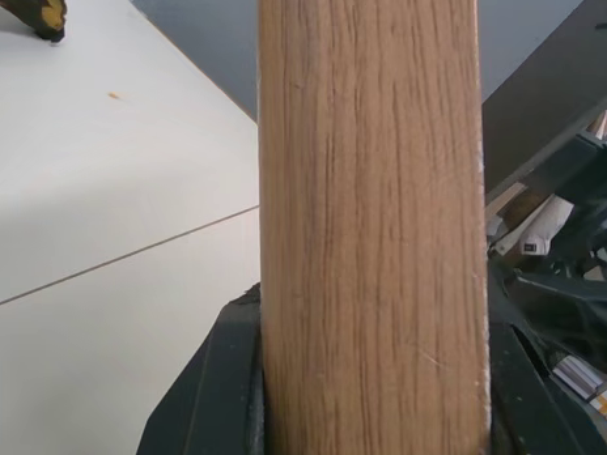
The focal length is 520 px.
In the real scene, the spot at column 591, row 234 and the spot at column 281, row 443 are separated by 162 millimetres, point to point.
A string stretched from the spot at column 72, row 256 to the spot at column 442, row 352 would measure 290 millimetres.
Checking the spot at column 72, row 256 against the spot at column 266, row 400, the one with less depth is the spot at column 266, row 400.
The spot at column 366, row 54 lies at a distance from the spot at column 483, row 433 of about 51 millimetres.
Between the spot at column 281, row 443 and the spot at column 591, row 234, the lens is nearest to the spot at column 281, row 443.
